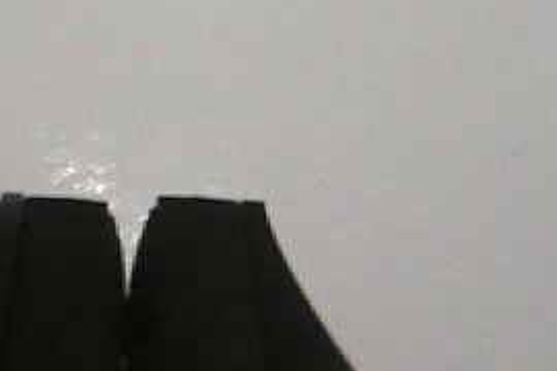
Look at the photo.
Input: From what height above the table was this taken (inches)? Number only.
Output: 14.5
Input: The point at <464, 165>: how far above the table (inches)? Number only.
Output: 0.0
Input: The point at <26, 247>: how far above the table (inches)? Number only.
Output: 11.1
